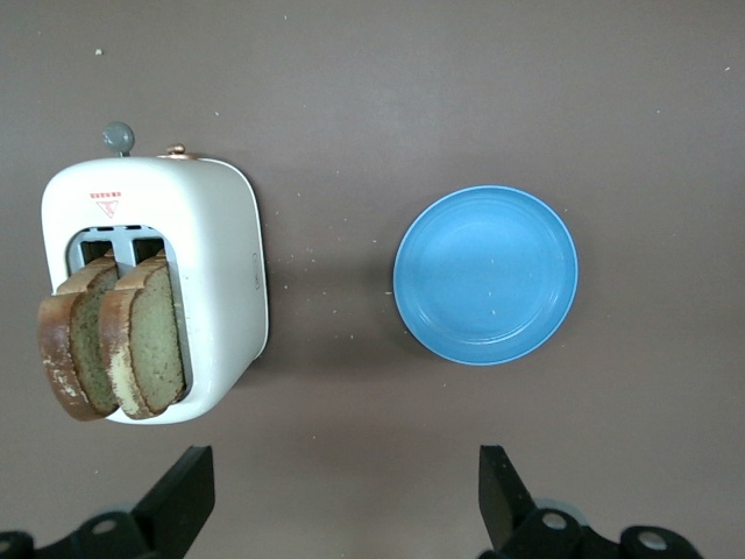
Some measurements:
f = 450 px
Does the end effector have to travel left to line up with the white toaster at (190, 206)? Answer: Yep
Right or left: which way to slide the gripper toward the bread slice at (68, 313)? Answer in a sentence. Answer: Aligning the TCP with the bread slice at (68, 313) requires a shift to the left.
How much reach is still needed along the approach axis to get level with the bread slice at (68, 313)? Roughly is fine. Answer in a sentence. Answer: Moving straight along its axis, the tool tip reaches the level of the bread slice at (68, 313) after 131 mm.
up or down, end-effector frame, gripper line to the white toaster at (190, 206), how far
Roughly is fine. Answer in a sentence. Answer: Looking through the wrist camera, the vertical separation between the gripper's forward line and the white toaster at (190, 206) is 105 mm up.
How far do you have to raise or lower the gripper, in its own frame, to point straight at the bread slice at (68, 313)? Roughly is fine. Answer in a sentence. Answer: In the end effector frame, the vertical misalignment between the approach axis and the bread slice at (68, 313) is 32 mm up.
